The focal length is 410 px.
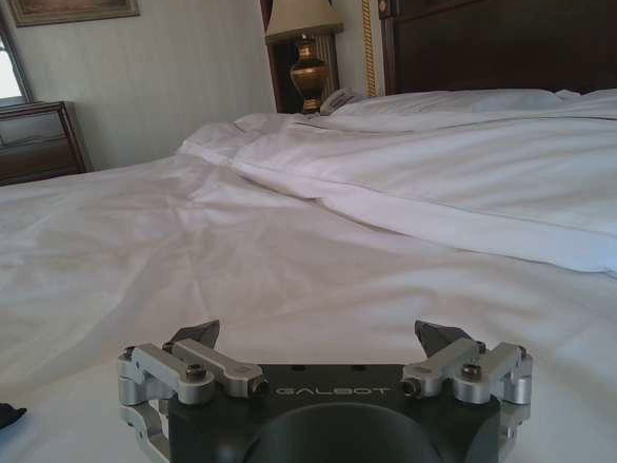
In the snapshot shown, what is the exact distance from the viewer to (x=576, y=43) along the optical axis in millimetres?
1147

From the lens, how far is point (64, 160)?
2.594m

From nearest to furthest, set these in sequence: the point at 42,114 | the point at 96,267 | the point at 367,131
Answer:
the point at 96,267 < the point at 367,131 < the point at 42,114

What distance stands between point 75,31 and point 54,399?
3259 millimetres

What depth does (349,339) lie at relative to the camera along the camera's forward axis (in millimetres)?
321

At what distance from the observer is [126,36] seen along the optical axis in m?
2.940

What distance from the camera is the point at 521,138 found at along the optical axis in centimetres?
44.6

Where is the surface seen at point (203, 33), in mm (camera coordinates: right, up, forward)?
(-805, 1519, 3140)

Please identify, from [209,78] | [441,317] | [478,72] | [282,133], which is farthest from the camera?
[209,78]

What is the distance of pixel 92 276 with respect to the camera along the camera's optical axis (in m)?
0.522

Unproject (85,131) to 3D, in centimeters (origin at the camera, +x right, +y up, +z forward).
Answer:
(-164.1, 73.7, 298.6)

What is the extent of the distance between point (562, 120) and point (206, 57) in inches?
125.80

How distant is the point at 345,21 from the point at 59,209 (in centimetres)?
187.8

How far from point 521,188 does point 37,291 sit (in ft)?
1.839

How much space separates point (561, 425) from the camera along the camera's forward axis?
21.8cm

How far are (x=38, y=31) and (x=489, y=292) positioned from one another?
3.396 metres

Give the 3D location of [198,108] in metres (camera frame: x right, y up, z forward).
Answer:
(-0.878, 0.981, 3.266)

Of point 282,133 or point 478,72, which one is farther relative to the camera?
point 478,72

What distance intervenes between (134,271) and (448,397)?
485 millimetres

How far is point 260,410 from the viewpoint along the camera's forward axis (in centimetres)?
11.0

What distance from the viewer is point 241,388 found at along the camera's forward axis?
11.5 centimetres

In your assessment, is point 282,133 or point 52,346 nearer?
point 52,346

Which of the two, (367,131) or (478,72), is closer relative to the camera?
(367,131)
